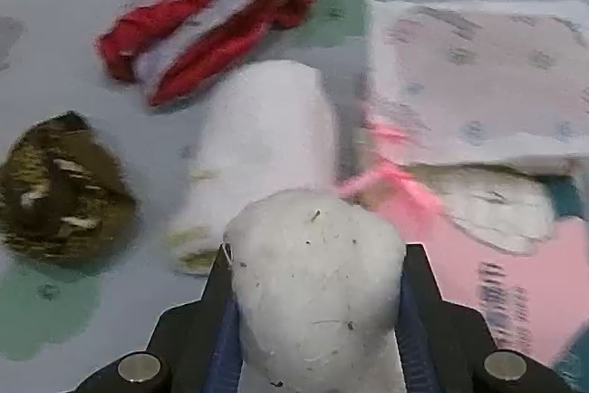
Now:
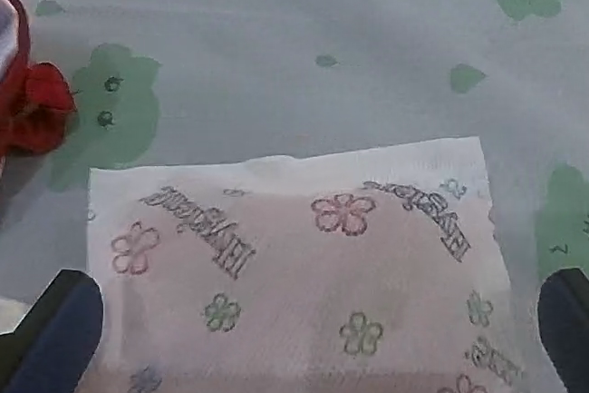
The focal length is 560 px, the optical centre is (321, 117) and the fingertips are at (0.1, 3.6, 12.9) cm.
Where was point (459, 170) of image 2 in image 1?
[582, 18]
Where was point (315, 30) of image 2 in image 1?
out of view
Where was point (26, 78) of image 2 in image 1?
out of view
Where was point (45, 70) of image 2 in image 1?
out of view
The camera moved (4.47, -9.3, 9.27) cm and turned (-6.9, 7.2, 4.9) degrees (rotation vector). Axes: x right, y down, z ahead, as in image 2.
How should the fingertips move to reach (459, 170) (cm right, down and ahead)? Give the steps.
In image 1: (582, 18)
Lens distortion: too large to triangulate
Depth by eye ≈ 13.5 cm
Right of the camera = (x − centre x) × depth ÷ focal length = (459 − 321) × 13.5 ÷ 560 = 3.3 cm
Down from the camera = (y − centre y) × depth ÷ focal length = (170 − 117) × 13.5 ÷ 560 = 1.3 cm
From the fingertips = (right, down, depth) − fingertips = (3.3, 1.3, 13.5) − (0.1, 3.6, 12.9) = (3.2, -2.3, 0.6) cm
Between the fingers? no
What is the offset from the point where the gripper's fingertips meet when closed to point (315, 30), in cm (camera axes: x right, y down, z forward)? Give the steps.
In image 1: out of view, so can't triangulate
Depth by eye ≈ 23.0 cm
Right of the camera = (x − centre x) × depth ÷ focal length = (315 − 321) × 23.0 ÷ 560 = -0.2 cm
Down from the camera = (y − centre y) × depth ÷ focal length = (30 − 117) × 23.0 ÷ 560 = -3.6 cm
From the fingertips = (right, down, depth) − fingertips = (-0.2, -3.6, 23.0) − (0.1, 3.6, 12.9) = (-0.3, -7.2, 10.1) cm
Between the fingers? no
